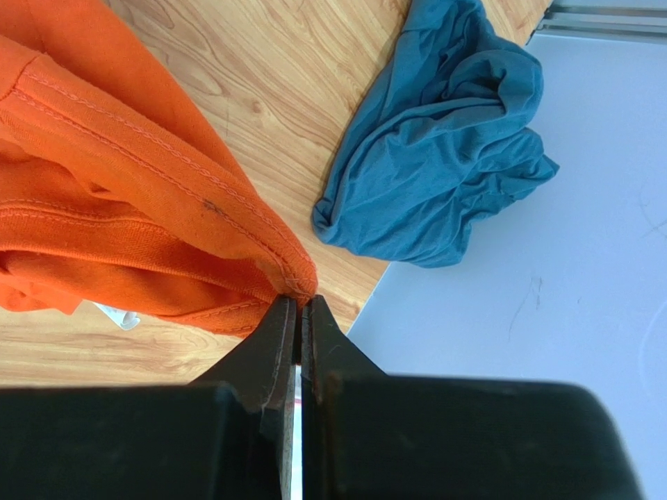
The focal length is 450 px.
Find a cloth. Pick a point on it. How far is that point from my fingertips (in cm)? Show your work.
Where the fingertips would meet: pixel (294, 300), depth ≈ 14.9 cm
Cloth: pixel (439, 160), depth ≈ 43.1 cm
Forward = object depth − fingertip depth = 43.1 − 14.9 = 28.2 cm
Right of the fingertips ≈ 13.8 cm
Down from the fingertips ≈ -10.2 cm
Total distance = √(forward² + right² + down²) = √(28.2² + 13.8² + (-10.2)²) = 33.0 cm
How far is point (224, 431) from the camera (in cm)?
3.7
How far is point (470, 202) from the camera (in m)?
0.497
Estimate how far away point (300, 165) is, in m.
0.378
